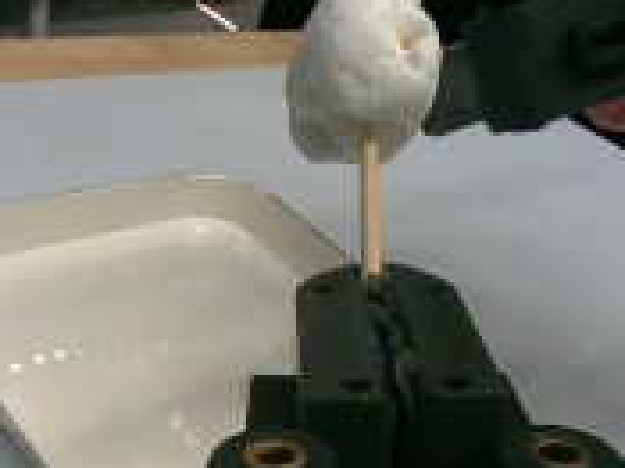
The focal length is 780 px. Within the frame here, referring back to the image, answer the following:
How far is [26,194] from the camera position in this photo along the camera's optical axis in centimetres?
31.8

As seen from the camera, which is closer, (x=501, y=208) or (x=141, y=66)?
(x=501, y=208)

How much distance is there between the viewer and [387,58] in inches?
3.87

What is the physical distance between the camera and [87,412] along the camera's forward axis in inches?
8.96

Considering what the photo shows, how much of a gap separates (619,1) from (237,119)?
0.289 meters

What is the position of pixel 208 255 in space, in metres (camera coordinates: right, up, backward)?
(-0.042, -0.009, -0.314)

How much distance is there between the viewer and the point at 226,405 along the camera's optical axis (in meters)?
0.246

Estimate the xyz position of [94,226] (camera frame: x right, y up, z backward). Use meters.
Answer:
(-0.085, 0.003, -0.302)

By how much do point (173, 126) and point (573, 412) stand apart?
23.8 cm

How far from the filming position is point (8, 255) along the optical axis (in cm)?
27.9

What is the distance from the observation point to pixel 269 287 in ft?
1.005

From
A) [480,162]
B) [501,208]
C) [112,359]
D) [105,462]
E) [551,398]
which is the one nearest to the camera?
[105,462]

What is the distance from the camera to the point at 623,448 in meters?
0.284

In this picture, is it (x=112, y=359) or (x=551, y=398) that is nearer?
(x=112, y=359)

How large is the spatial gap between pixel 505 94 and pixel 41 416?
0.156m

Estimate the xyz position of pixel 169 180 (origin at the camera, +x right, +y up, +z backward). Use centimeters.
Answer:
(-5.9, 2.2, -32.2)

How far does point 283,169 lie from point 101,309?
0.152 m

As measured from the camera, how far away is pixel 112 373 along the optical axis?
24.5 centimetres

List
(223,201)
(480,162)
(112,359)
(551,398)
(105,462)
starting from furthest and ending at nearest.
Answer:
(480,162) → (223,201) → (551,398) → (112,359) → (105,462)

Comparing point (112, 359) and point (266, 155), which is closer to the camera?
point (112, 359)

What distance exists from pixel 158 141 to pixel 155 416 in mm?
186

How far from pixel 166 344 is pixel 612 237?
0.923 feet

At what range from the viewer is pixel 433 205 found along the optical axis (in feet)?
1.340
